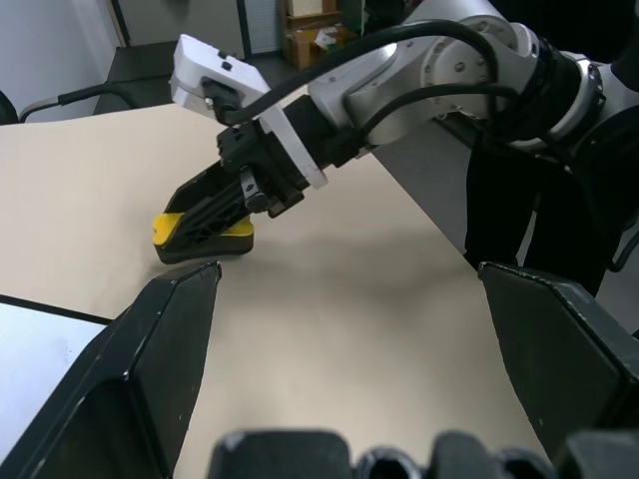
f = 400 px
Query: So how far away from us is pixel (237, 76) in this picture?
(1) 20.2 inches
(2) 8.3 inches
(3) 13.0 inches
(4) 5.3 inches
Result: 2
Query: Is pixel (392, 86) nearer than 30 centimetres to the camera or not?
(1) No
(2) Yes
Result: 2
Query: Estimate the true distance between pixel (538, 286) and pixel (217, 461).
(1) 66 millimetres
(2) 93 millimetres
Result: 1
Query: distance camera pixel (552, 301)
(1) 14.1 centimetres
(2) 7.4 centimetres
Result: 2
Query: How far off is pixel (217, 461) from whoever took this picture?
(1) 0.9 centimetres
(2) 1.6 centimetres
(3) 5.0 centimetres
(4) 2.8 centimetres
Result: 3
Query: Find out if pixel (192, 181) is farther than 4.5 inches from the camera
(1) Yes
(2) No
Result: 1
